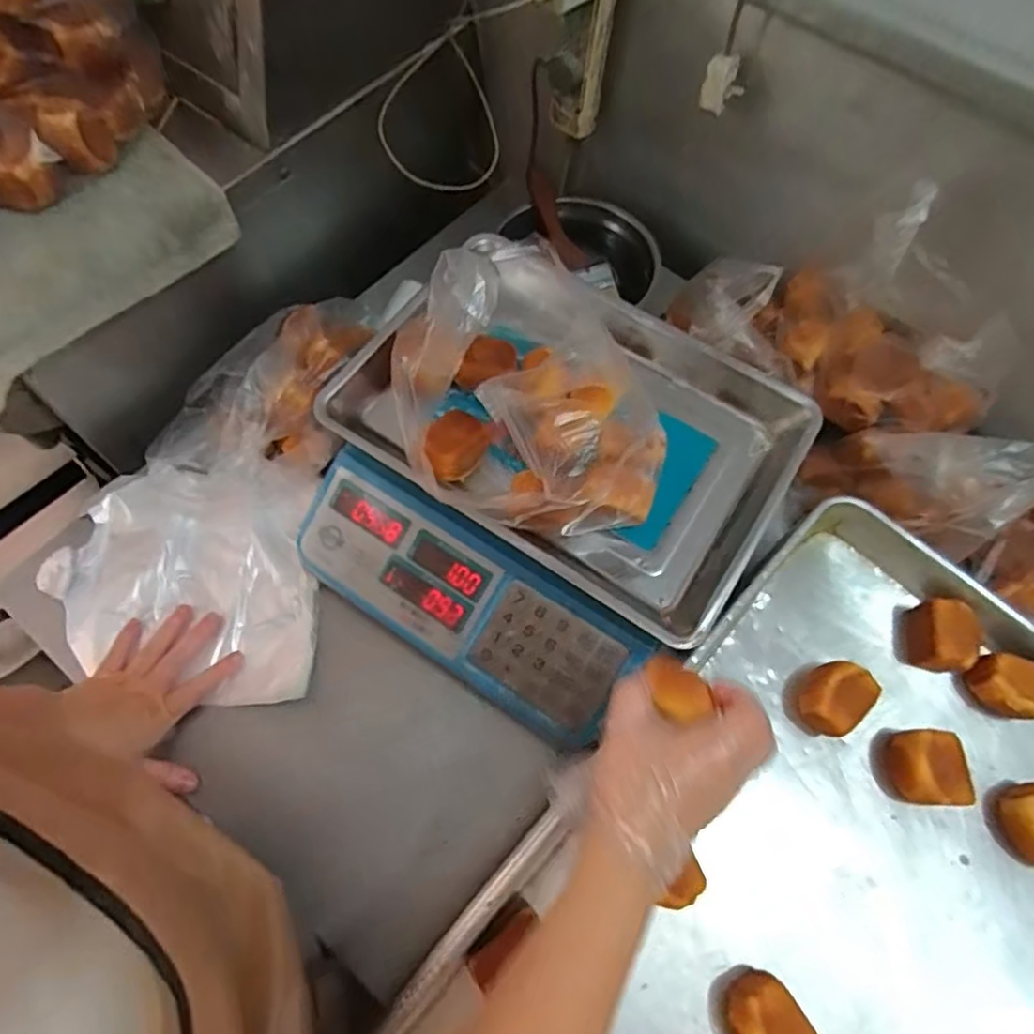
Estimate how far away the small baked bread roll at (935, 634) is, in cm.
55.0
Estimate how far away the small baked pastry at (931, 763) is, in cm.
51.4
